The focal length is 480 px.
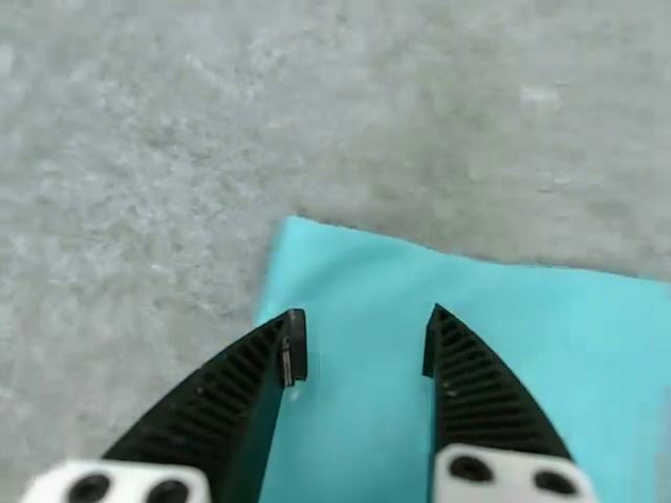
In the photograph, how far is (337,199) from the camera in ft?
0.504

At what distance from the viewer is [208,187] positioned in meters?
0.144

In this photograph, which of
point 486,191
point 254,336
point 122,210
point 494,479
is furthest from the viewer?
point 486,191

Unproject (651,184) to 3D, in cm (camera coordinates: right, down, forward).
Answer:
(12.9, -2.4, 18.8)

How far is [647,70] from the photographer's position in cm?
19.1

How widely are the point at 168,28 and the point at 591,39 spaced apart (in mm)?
156

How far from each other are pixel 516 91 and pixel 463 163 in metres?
0.036

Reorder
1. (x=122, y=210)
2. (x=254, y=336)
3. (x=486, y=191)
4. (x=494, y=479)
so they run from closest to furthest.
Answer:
1. (x=494, y=479)
2. (x=254, y=336)
3. (x=122, y=210)
4. (x=486, y=191)

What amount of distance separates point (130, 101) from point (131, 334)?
2.69 inches

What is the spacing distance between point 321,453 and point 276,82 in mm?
113

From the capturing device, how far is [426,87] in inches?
6.48

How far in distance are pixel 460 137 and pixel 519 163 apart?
0.025 metres

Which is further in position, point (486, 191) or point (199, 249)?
point (486, 191)

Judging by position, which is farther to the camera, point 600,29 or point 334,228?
point 600,29

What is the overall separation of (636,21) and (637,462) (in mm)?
166

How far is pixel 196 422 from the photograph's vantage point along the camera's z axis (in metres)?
0.088

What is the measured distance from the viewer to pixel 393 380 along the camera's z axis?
0.142m

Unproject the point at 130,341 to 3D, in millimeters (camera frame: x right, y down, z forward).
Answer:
(-55, 27, 135)

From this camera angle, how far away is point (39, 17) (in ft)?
0.455

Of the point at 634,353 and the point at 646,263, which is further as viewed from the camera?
the point at 646,263

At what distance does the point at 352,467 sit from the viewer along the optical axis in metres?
0.137

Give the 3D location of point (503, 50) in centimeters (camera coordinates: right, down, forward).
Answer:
(6.6, -7.1, 17.4)

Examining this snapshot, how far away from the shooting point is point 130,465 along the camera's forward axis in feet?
0.246
